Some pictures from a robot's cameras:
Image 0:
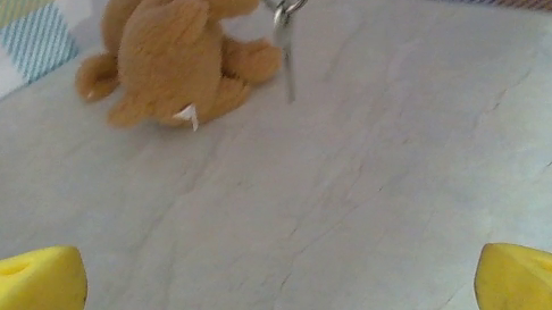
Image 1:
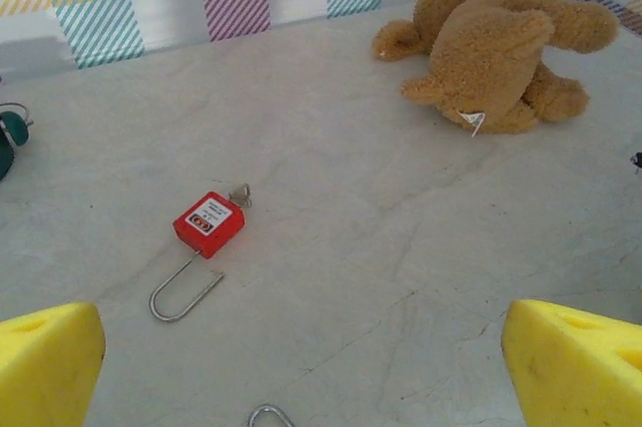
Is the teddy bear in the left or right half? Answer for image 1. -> right
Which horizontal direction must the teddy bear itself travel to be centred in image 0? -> right
